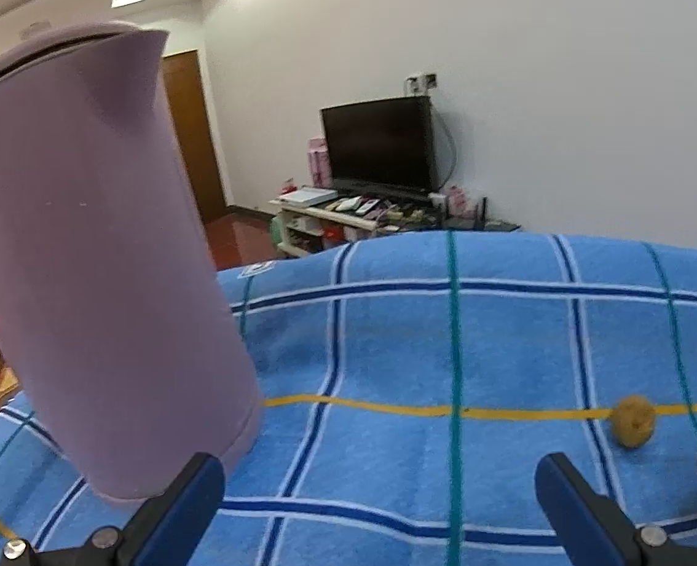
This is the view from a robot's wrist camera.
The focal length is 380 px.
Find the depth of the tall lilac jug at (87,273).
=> 12.2 centimeters
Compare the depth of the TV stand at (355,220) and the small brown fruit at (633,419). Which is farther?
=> The TV stand
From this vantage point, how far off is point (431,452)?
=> 17.1 centimeters
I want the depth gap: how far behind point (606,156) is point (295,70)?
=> 129.7 centimeters
